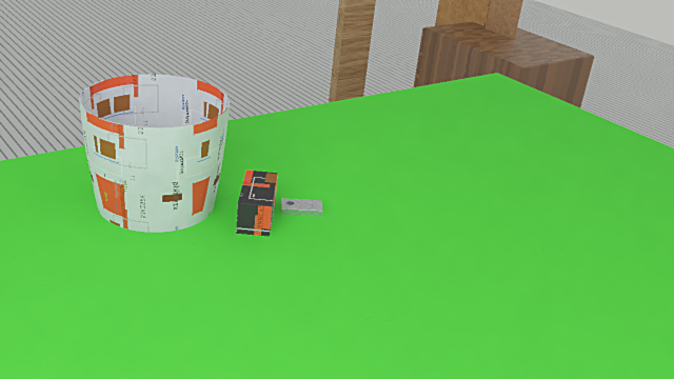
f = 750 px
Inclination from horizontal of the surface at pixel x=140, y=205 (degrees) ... 82°
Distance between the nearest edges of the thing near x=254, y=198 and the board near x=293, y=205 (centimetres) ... 0.9 cm
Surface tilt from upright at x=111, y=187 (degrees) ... 7°
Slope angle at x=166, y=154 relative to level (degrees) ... 86°
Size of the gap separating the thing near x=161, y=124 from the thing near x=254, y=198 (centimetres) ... 3.4 cm
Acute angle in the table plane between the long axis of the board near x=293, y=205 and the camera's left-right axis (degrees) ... 5°
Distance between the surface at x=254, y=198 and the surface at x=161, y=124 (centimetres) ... 21.2 cm
